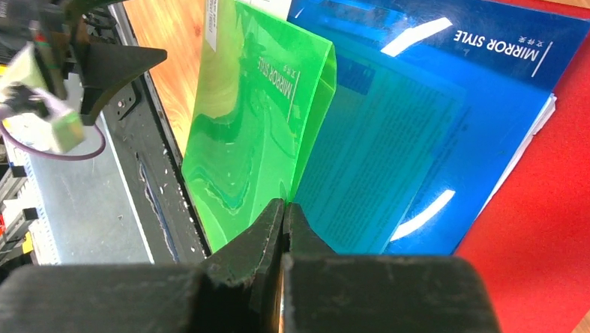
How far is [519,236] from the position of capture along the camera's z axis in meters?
0.231

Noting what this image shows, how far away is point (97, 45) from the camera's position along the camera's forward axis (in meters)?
0.356

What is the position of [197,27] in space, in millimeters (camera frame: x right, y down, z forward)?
(-128, -184, 424)

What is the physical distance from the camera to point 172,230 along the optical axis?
0.482m

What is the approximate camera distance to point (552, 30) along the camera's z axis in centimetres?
20.1

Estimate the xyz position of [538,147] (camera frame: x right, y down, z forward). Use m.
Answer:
(0.169, -0.013, 0.219)

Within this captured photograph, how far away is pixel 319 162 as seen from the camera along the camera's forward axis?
308 mm

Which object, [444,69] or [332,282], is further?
[444,69]

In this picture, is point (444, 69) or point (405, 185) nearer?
point (444, 69)

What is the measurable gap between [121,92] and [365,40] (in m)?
0.421

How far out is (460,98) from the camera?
0.236 metres

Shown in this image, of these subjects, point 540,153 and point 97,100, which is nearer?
point 540,153

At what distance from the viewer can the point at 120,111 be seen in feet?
1.725

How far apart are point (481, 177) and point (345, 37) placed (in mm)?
159

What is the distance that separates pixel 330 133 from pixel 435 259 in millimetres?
267

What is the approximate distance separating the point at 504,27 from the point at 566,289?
7.34 inches

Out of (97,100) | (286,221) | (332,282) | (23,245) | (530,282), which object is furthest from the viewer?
(23,245)

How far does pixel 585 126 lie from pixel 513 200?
0.064 meters

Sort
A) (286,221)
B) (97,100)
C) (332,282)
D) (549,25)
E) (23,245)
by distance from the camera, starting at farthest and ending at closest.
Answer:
1. (23,245)
2. (97,100)
3. (549,25)
4. (286,221)
5. (332,282)

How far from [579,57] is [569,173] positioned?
0.246 feet

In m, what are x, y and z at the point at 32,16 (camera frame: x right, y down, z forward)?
(-0.191, -0.109, 0.234)

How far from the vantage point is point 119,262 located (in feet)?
1.869

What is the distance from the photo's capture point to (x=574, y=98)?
0.678ft
